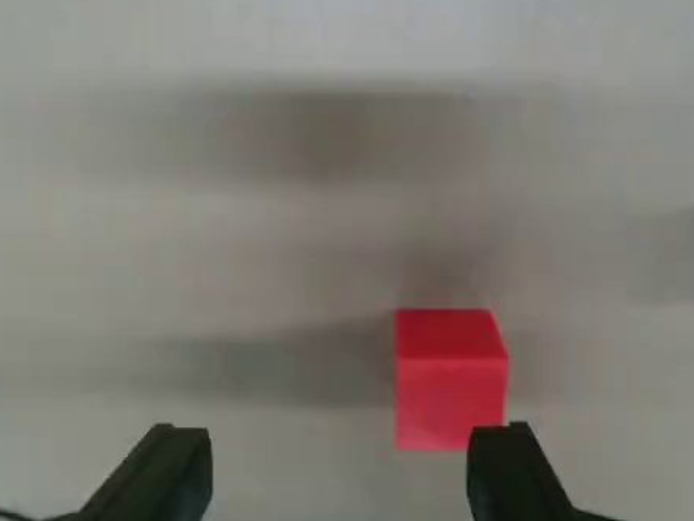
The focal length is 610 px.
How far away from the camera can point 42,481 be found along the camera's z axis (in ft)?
0.819

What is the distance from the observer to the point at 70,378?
231mm

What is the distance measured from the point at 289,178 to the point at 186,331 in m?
0.069

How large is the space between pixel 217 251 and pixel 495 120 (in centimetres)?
10.3

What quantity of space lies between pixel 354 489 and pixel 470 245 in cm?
11.2

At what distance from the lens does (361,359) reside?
0.737 feet

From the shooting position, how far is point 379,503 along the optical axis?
249 mm

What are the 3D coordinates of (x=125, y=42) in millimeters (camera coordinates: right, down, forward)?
(-68, -67, 188)

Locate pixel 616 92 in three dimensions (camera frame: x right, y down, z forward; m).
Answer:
(0.087, -0.054, 0.187)

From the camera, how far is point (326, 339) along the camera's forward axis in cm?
22.2

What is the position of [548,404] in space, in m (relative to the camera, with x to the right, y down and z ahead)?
(0.078, 0.056, 0.230)

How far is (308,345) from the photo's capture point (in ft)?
0.732

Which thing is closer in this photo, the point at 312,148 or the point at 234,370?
the point at 312,148

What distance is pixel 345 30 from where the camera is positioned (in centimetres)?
18.4

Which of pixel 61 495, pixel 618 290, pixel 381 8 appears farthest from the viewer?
pixel 61 495

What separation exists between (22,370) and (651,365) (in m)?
0.236

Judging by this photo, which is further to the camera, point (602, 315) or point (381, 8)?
point (602, 315)

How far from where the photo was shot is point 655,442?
23.5 centimetres

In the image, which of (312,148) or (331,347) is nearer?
(312,148)

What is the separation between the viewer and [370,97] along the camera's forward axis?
191 mm

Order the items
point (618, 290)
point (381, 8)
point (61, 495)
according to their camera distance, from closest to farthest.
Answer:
point (381, 8), point (618, 290), point (61, 495)

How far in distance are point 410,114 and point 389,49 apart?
2.1 centimetres

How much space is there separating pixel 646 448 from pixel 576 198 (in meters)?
0.111
